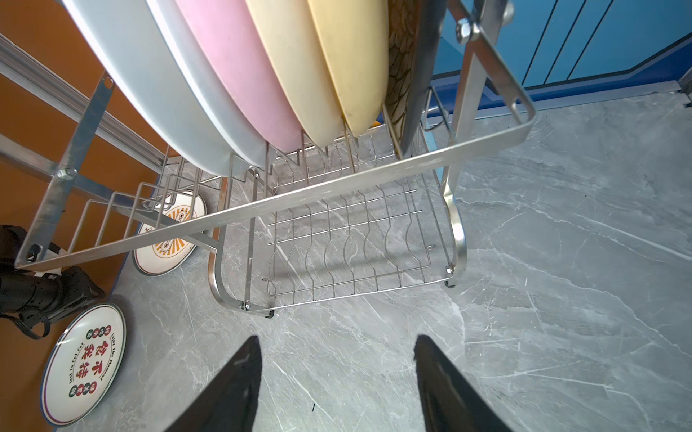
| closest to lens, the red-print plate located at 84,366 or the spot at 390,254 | The spot at 390,254 |
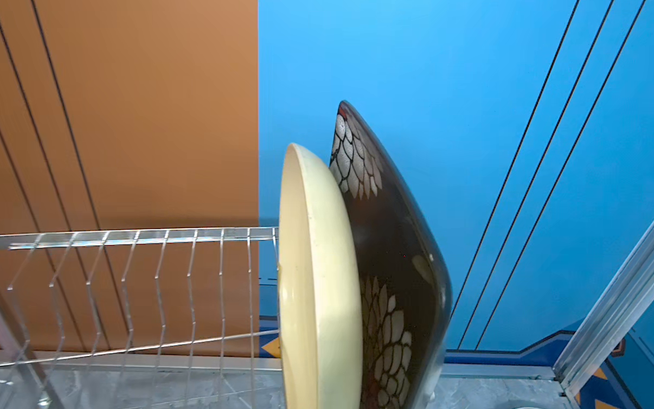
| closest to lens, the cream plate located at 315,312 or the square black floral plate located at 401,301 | The cream plate |
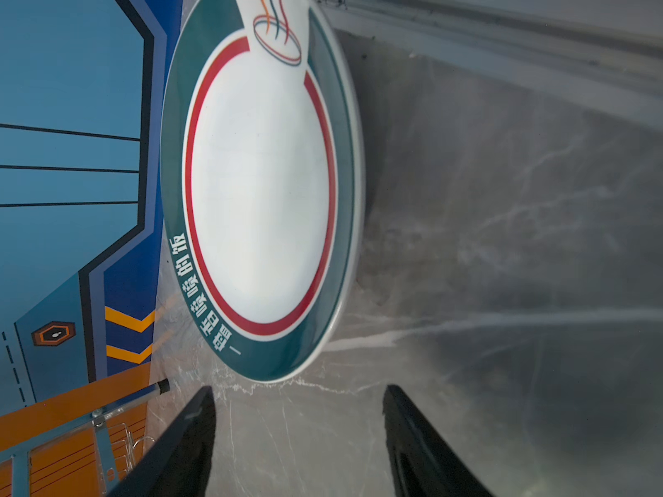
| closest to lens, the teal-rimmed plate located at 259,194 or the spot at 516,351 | The spot at 516,351 |
